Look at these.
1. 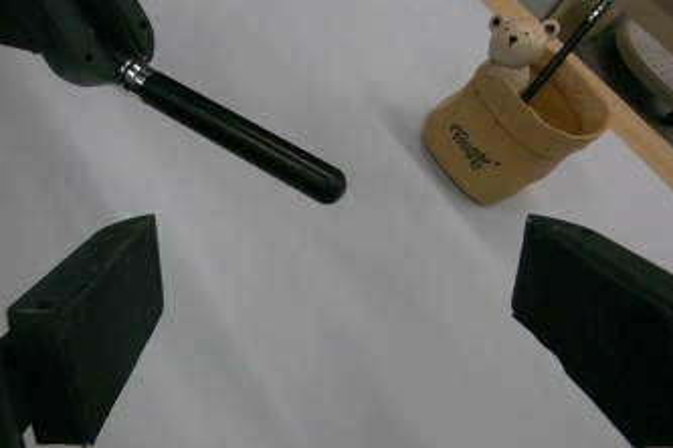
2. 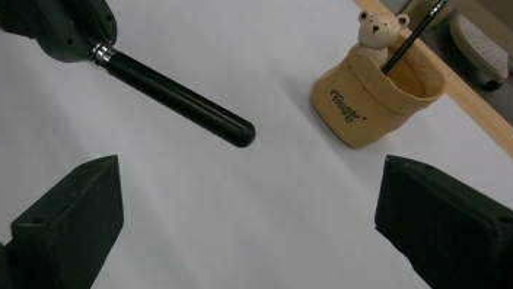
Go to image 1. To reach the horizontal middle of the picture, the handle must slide right.
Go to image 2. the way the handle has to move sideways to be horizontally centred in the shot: right.
